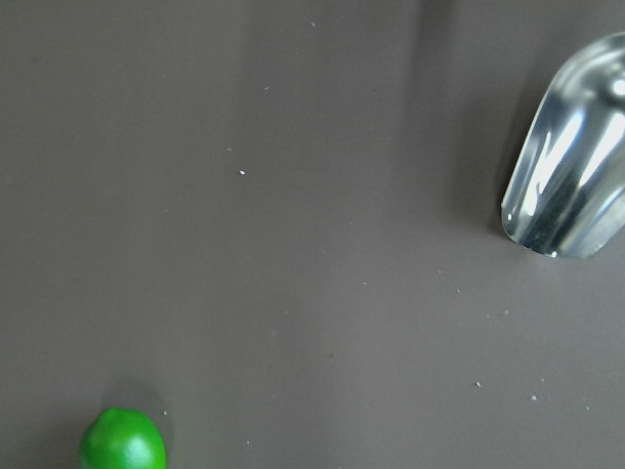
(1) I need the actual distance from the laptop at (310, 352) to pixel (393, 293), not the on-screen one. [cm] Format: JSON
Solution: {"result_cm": null}
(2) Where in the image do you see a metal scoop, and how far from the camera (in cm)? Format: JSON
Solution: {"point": [578, 158], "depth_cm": 31.1}
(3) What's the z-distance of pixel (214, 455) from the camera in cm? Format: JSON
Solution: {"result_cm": 35.0}
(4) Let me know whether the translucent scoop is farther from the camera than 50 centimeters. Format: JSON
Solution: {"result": null}
